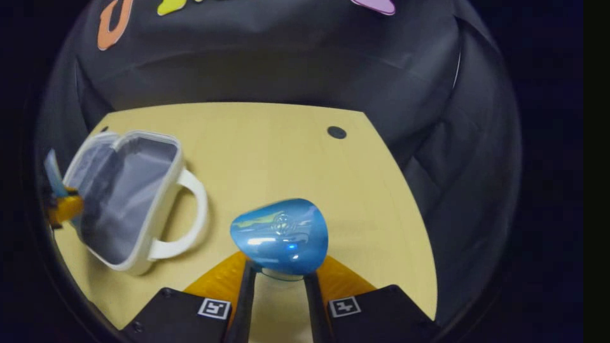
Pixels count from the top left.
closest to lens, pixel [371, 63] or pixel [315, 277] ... pixel [315, 277]
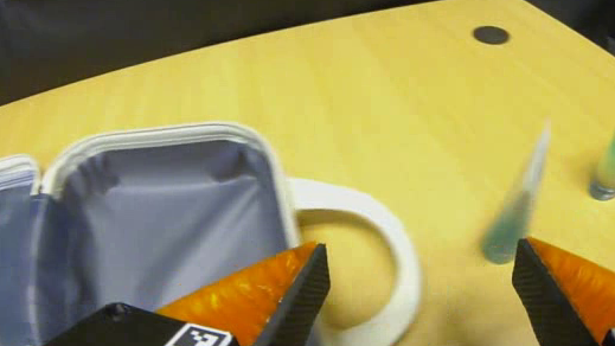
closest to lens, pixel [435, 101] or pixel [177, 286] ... pixel [177, 286]
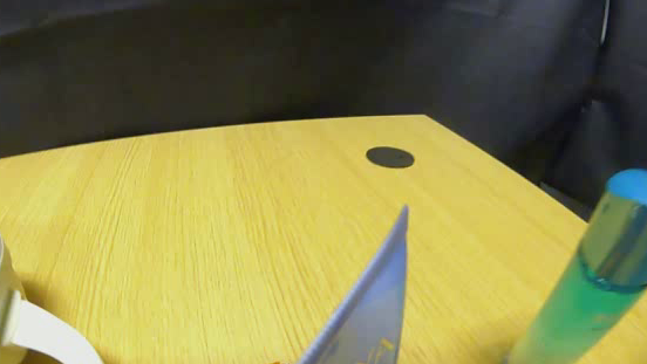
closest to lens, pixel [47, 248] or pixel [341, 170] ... pixel [47, 248]
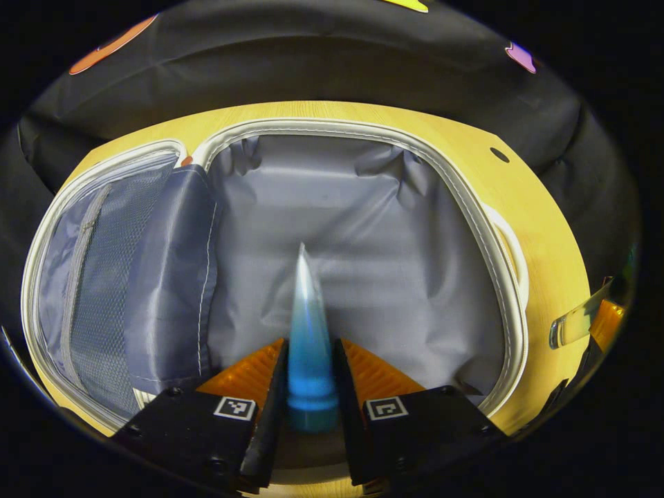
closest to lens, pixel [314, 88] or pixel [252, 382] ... pixel [252, 382]
